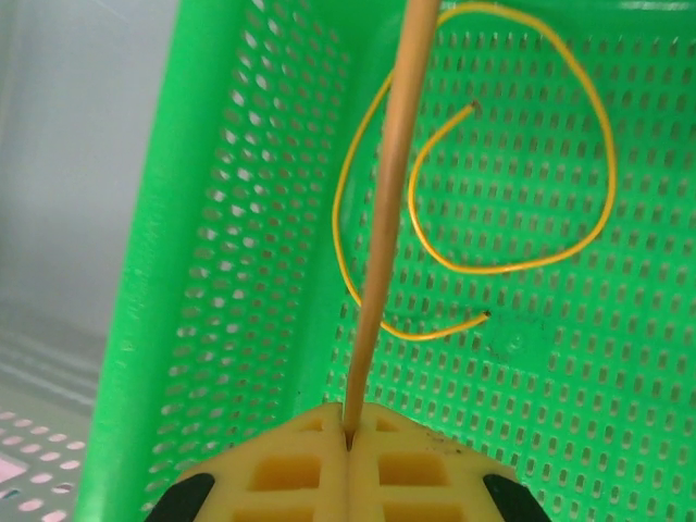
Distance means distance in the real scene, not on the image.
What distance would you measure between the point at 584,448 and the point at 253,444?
165 mm

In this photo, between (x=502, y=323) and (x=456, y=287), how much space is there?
26mm

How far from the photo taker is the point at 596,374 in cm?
18.0

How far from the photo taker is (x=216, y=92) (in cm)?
14.6

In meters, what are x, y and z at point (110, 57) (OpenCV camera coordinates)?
(-0.156, -0.136, 0.277)

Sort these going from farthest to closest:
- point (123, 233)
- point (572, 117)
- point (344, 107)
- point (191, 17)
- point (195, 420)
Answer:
1. point (123, 233)
2. point (344, 107)
3. point (572, 117)
4. point (195, 420)
5. point (191, 17)

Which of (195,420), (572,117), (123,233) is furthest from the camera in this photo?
(123,233)

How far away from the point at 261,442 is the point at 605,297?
0.537 feet

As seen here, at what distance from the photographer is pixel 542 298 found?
18.8cm

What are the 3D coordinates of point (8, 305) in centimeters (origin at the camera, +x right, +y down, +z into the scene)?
(-23.8, 2.8, 29.7)

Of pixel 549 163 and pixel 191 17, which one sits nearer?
pixel 191 17

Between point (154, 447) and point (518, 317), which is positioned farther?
point (518, 317)

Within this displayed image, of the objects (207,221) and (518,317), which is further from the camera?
(518,317)

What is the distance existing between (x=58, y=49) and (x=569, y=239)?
344 mm

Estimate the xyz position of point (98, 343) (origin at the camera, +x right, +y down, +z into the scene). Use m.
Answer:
(-0.159, 0.049, 0.270)

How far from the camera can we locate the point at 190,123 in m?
0.143

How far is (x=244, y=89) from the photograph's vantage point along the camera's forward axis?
15.5 cm

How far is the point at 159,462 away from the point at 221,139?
11.9cm

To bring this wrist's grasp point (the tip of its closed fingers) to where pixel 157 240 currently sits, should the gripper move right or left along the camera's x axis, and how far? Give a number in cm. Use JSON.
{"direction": "left", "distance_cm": 6.4}

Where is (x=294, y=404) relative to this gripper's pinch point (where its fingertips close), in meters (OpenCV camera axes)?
(-0.028, 0.035, 0.125)

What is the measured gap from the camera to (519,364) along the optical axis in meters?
0.189

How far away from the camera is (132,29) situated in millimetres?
272

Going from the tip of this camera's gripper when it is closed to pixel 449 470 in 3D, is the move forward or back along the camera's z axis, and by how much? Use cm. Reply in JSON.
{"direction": "back", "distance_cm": 2.7}

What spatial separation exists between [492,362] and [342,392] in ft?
0.243

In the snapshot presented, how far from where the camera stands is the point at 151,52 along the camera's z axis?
266 mm

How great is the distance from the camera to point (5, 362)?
295 mm

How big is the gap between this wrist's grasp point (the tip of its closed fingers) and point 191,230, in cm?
9.0
